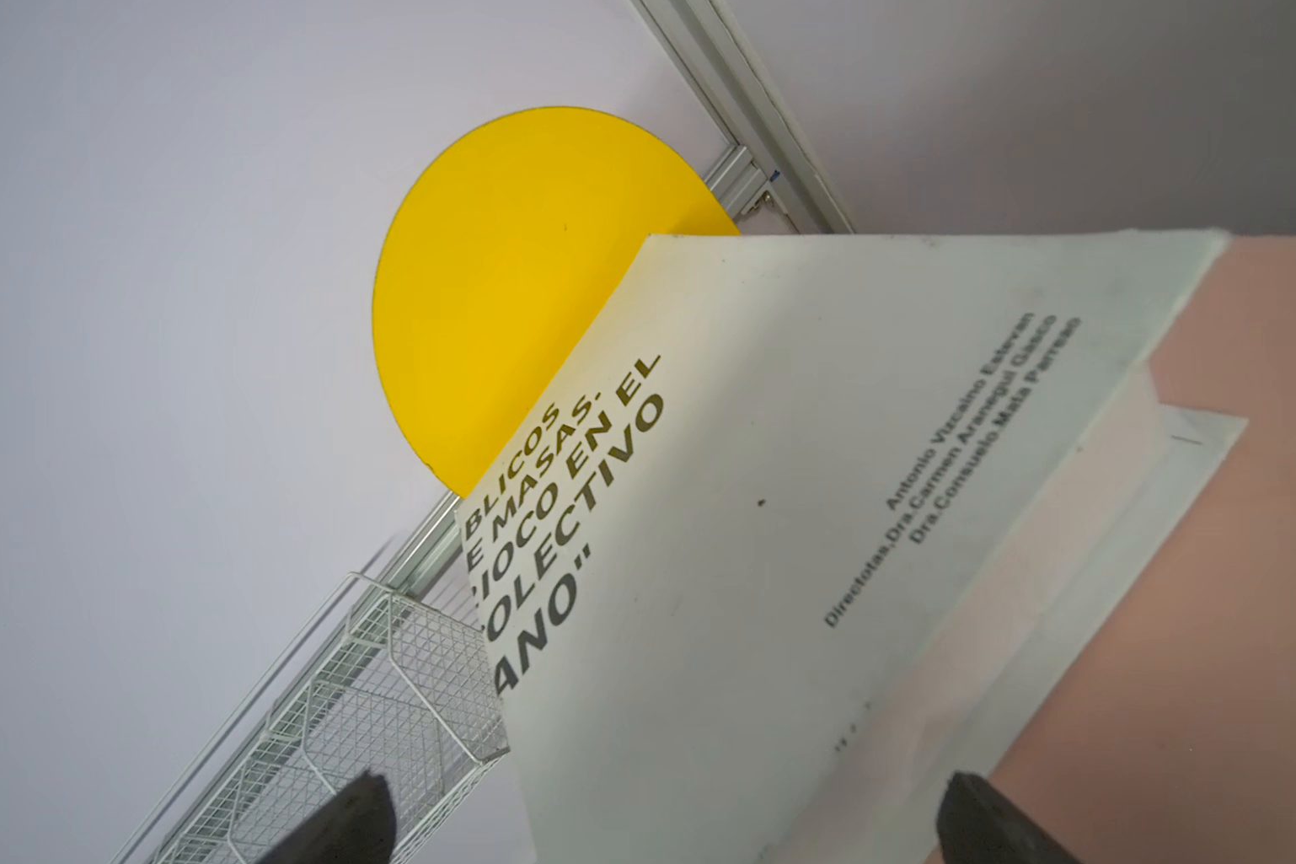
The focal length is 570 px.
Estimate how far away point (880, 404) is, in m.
0.121
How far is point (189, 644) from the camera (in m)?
0.467
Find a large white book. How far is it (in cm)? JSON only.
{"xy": [833, 453], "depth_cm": 12.5}
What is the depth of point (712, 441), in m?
0.161
